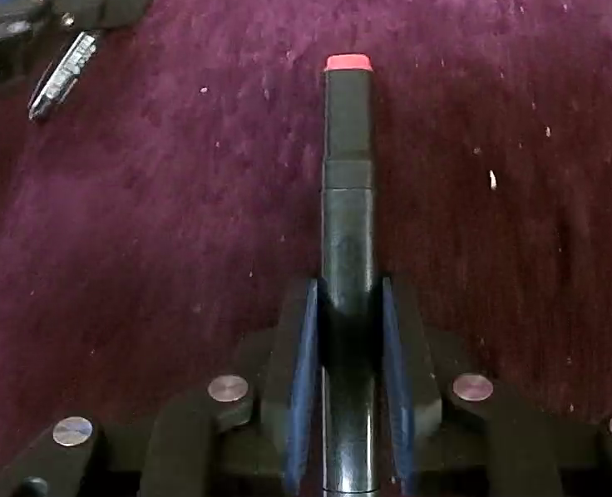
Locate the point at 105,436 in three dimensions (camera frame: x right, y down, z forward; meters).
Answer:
(-0.032, 0.031, 0.074)

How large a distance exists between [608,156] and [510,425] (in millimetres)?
80

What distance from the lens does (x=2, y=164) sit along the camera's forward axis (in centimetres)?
20.6

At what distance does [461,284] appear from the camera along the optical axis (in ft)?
0.414

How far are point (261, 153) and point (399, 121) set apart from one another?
4.3cm

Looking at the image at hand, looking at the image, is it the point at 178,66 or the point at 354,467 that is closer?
the point at 354,467

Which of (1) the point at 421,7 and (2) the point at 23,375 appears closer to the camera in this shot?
(1) the point at 421,7

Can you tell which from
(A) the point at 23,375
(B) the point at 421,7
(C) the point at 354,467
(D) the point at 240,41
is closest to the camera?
(C) the point at 354,467

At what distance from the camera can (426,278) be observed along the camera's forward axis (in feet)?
0.425

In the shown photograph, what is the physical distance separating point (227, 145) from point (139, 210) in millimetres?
40

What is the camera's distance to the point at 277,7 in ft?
0.514

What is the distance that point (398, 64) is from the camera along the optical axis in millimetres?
138

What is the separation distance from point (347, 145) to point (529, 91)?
0.052 meters

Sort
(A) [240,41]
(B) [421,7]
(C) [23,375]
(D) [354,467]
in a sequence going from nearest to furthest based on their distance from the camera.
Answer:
(D) [354,467] < (B) [421,7] < (A) [240,41] < (C) [23,375]

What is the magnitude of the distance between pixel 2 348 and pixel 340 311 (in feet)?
0.535

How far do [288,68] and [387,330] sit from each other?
0.091 m

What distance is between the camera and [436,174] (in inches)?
5.16

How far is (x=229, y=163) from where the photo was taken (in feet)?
0.513

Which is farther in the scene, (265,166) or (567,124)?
(265,166)

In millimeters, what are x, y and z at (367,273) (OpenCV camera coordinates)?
(14, 6, 118)

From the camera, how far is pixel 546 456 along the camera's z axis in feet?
0.204

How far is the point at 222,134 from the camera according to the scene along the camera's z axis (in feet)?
0.521

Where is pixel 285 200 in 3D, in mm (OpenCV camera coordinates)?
(-6, -14, 148)
